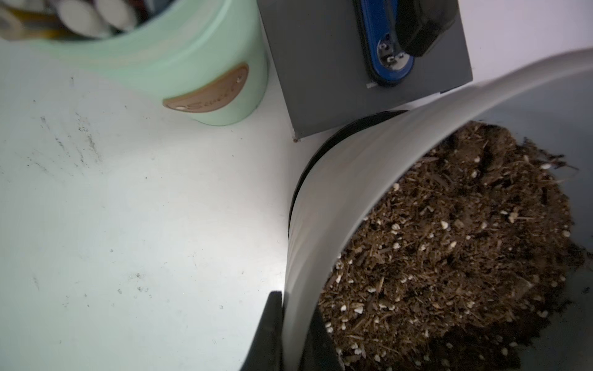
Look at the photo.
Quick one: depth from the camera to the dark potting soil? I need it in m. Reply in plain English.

Looking through the camera, the dark potting soil is about 0.180 m away.

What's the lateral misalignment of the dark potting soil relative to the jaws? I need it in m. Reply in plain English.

I need to move sideways to line up with the dark potting soil, and the move is 0.131 m right.

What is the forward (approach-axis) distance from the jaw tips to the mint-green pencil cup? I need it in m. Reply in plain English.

Moving straight along its axis, the tool tip reaches the level of the mint-green pencil cup after 0.041 m.

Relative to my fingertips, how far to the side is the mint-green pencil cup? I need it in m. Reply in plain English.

The left/right gap between the gripper fingers and the mint-green pencil cup measures 0.044 m left.

